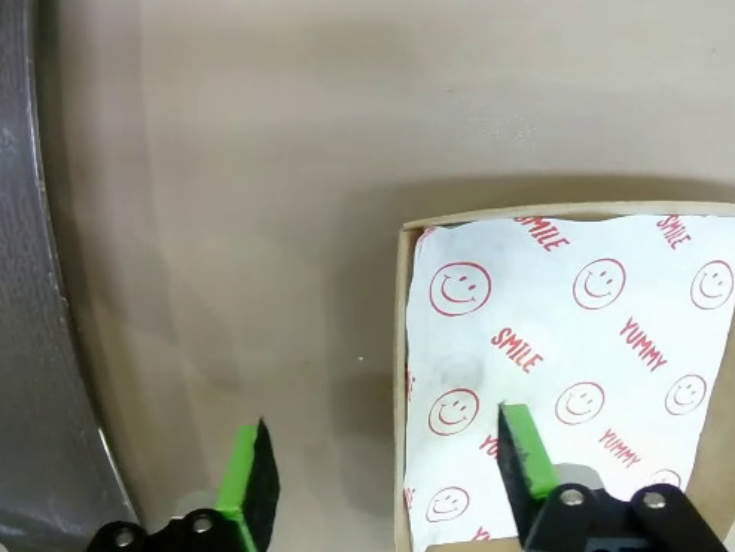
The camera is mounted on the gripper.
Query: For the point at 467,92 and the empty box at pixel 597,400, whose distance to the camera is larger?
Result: The empty box at pixel 597,400.
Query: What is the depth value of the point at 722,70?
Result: 13.3 centimeters.
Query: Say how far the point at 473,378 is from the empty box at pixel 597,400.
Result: 4.7 centimeters.
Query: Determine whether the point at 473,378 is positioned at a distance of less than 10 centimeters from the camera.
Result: No.
